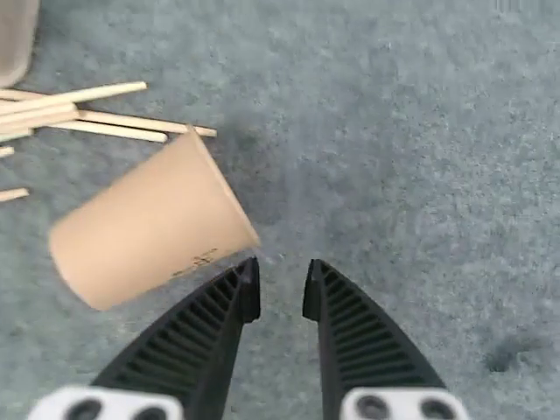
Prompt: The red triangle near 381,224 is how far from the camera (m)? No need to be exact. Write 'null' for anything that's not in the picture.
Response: null

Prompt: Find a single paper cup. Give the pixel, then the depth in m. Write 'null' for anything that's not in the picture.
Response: 149,222, 0.18 metres

